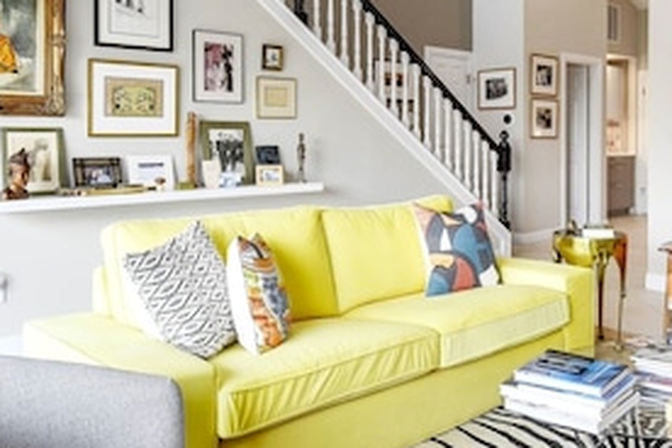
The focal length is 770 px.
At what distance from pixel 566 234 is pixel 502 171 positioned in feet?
8.46

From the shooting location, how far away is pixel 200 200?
14.4ft

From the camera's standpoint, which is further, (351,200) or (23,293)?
(351,200)

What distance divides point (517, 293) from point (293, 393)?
4.01 ft

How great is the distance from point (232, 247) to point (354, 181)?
8.27 feet

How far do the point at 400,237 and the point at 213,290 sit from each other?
3.55 ft

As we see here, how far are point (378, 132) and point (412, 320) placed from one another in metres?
2.47

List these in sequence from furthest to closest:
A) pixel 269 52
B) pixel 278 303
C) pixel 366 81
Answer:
pixel 366 81
pixel 269 52
pixel 278 303

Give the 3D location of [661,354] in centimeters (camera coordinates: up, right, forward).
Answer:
(-39, 101, 235)

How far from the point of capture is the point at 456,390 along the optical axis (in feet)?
9.44

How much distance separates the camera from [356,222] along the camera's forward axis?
130 inches

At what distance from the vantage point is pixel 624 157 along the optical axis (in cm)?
998

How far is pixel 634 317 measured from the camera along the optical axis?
15.0 feet

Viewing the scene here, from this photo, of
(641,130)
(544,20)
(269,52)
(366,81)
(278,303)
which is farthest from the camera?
(641,130)

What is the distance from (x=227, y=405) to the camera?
7.21ft

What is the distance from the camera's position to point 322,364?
2.43m

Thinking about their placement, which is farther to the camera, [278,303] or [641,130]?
[641,130]

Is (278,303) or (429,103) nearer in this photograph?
(278,303)

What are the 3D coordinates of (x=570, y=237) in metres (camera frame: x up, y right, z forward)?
(-0.06, 1.15, 3.69)

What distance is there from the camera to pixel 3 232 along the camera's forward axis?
12.5 feet

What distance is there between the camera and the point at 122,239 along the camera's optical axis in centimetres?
269

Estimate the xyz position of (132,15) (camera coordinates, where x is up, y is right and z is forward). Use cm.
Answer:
(111, -107, 406)

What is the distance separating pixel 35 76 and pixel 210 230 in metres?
1.56
